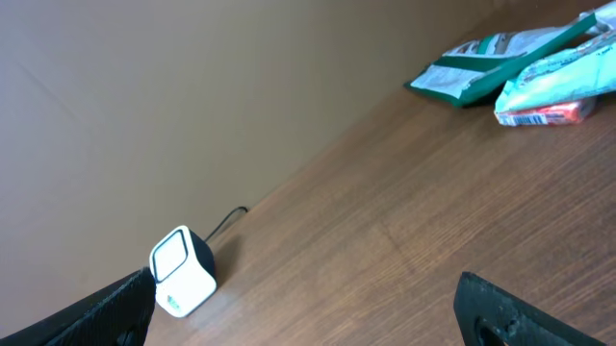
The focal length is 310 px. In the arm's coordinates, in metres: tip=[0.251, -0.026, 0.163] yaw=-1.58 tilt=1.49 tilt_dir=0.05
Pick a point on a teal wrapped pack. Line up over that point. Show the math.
Teal wrapped pack: at (552, 82)
Spot straight below the gripper: below the image
Offset right in the image ~ 0.189 m
Offset up in the image ~ 0.231 m
Image right, in the arm's axes = (cos(yaw), sin(yaw)) = (cos(-1.58), sin(-1.58)) = (-0.009, -1.000)
Image up, in the arm's axes = (-sin(yaw), cos(yaw)) = (1.000, -0.009)
Move = offset right * image right + offset up * image up = 0.189 * (-0.009, -1.000) + 0.231 * (1.000, -0.009) = (0.229, -0.191) m
Goal = tip + move = (0.251, -0.026) + (0.229, -0.191) = (0.480, -0.217) m
Distance to move = sqrt(0.229**2 + (-0.191)**2) = 0.298 m
Lined up before moving (within 0.02 m)? 0.298 >= 0.02, so no
